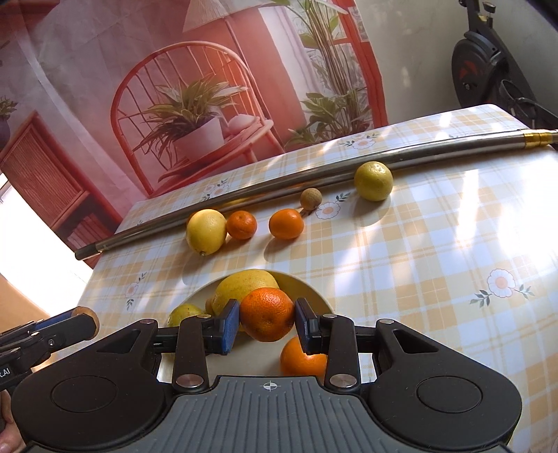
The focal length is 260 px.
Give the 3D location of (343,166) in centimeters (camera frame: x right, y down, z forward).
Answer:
(9.8, -10.0, 31.7)

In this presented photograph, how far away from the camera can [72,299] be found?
101.7 centimetres

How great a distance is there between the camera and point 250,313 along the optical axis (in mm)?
122

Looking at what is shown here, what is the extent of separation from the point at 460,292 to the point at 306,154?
33.6 centimetres

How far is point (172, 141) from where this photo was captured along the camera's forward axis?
0.632 meters

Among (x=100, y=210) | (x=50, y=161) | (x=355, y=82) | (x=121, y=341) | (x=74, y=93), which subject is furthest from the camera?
(x=355, y=82)

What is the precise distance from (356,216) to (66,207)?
726mm

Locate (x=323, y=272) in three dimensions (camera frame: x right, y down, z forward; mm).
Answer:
(57, 29, 257)

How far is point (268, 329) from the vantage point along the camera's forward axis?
121mm

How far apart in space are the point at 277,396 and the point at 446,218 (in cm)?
26.4

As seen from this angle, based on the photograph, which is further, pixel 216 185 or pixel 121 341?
pixel 216 185

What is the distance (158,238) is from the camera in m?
0.443

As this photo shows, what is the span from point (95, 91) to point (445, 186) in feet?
2.436

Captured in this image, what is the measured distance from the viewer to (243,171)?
482mm

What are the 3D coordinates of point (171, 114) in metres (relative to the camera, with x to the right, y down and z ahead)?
(-0.251, -0.338, 0.588)

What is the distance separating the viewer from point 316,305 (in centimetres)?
20.8

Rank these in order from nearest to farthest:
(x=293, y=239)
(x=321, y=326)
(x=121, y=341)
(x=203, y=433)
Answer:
1. (x=203, y=433)
2. (x=121, y=341)
3. (x=321, y=326)
4. (x=293, y=239)

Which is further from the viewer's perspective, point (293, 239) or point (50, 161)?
point (50, 161)

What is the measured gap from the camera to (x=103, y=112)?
19.72 inches

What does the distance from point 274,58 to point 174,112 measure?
32.9 centimetres

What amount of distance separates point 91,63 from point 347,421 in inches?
29.72

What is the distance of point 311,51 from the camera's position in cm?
64.0

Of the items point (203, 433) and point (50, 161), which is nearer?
point (203, 433)
